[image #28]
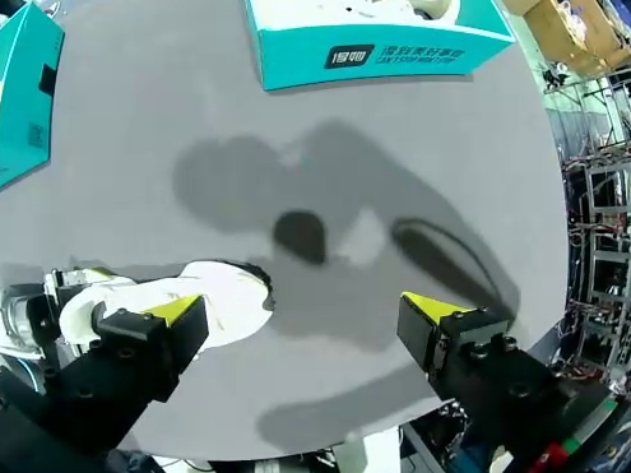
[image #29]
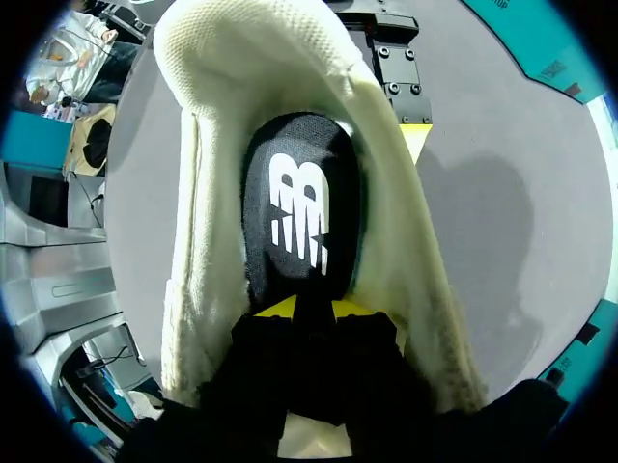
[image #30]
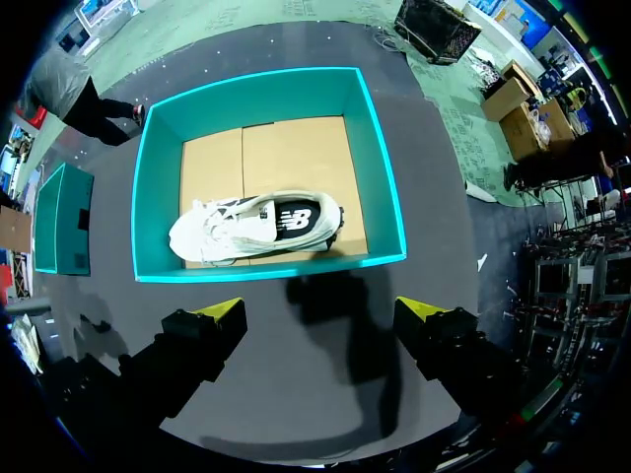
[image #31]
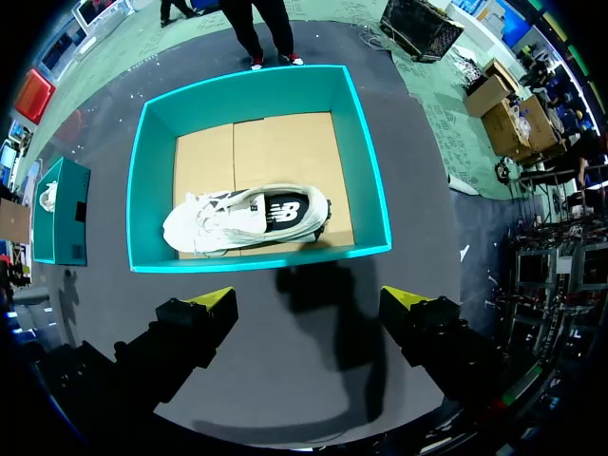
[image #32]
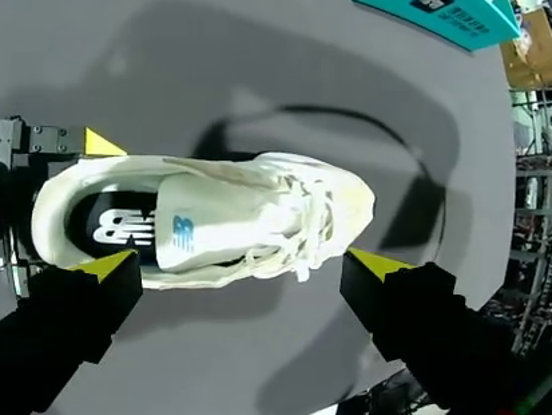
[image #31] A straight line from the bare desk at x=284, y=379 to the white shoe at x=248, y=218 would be 0.344 m long.
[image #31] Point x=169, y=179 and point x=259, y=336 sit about 0.365 m from each other.
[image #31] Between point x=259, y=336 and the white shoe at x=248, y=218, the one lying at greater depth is point x=259, y=336.
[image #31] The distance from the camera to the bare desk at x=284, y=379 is 0.322 m.
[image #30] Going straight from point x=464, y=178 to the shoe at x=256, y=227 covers 1.544 m.
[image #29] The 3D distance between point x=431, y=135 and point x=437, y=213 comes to 0.055 m.
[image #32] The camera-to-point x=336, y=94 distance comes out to 0.302 m.
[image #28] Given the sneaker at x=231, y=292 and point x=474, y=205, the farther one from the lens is point x=474, y=205.
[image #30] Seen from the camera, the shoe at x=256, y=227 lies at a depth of 0.269 m.
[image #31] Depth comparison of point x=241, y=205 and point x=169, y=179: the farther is point x=169, y=179.
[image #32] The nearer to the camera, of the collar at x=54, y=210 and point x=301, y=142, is the collar at x=54, y=210.
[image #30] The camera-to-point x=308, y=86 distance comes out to 0.297 m.
